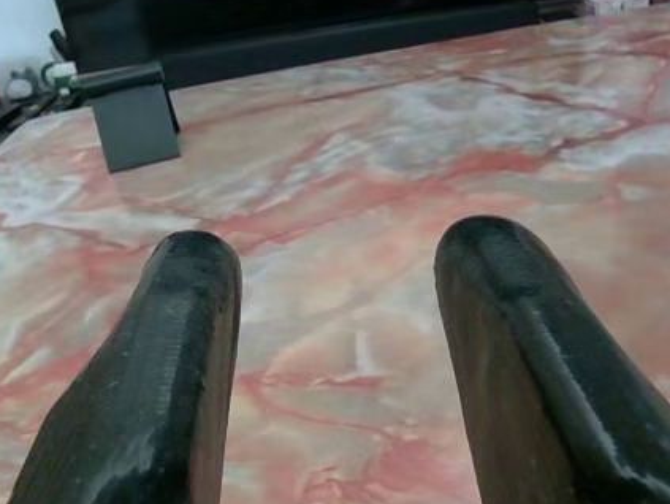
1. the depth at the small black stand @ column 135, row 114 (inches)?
21.8in
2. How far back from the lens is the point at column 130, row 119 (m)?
0.553m
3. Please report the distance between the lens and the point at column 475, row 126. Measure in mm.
519mm
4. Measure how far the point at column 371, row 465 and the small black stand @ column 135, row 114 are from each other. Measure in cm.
41.2cm
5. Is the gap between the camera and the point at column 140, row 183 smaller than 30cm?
no
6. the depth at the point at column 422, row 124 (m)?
0.541m
